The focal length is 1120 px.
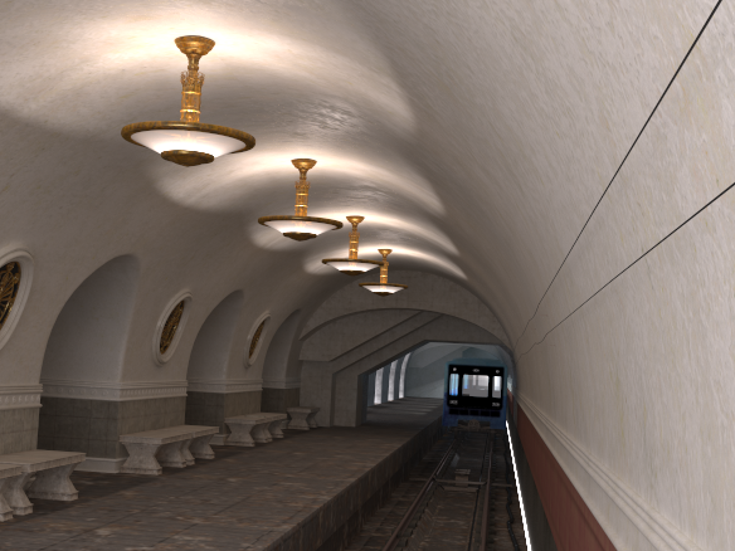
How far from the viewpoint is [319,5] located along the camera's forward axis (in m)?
6.68

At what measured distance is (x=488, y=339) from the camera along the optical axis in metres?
29.5

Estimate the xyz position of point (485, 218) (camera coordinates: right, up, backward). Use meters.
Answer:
(1.07, 0.52, -10.24)

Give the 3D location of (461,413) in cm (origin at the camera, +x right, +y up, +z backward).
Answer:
(322, -475, -3861)

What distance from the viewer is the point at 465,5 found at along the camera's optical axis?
436 centimetres

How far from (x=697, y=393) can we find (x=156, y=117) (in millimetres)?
8397

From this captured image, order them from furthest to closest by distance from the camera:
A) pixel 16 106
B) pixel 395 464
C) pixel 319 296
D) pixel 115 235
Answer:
pixel 319 296 > pixel 395 464 > pixel 115 235 > pixel 16 106

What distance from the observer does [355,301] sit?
2749 centimetres

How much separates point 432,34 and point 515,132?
0.65 m

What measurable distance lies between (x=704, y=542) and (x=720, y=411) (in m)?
0.45

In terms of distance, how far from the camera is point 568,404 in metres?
7.67

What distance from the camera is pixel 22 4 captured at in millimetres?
7222

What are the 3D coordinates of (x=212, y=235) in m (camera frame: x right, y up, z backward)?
(-2.21, 0.56, -15.78)

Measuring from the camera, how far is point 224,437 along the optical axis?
21105mm

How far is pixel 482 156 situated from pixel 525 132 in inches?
89.2

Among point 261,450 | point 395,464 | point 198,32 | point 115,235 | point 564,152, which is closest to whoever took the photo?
point 564,152

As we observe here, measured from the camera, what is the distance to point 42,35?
25.6ft

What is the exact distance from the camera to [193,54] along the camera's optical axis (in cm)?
835

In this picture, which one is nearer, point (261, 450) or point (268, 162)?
point (268, 162)

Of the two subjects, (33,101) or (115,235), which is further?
(115,235)

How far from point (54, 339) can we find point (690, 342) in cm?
1357

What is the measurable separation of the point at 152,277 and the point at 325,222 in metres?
3.39

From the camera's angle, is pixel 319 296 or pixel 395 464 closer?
pixel 395 464
